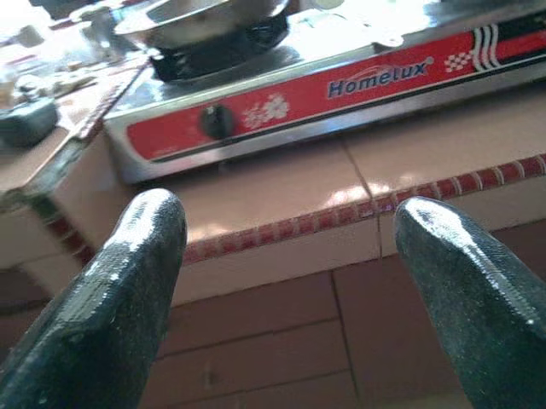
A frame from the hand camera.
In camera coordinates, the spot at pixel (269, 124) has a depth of 39.8 centimeters.
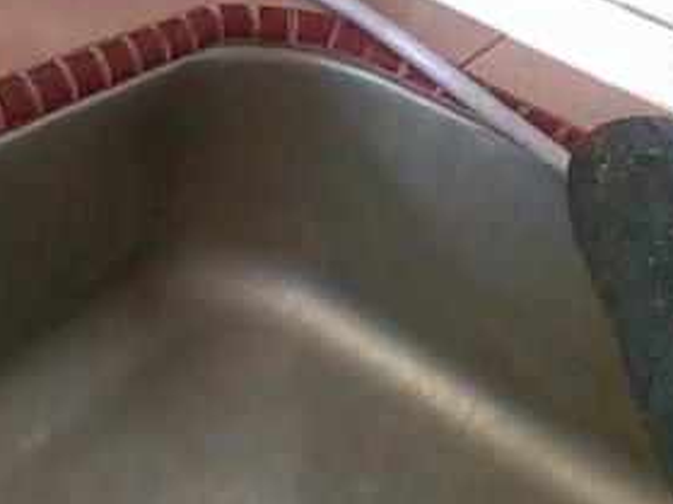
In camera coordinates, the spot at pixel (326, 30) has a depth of 45.5 centimeters.
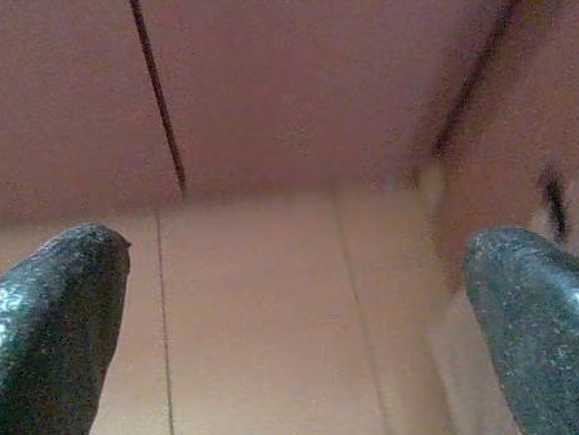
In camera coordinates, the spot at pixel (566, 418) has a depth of 6.9 centimeters.
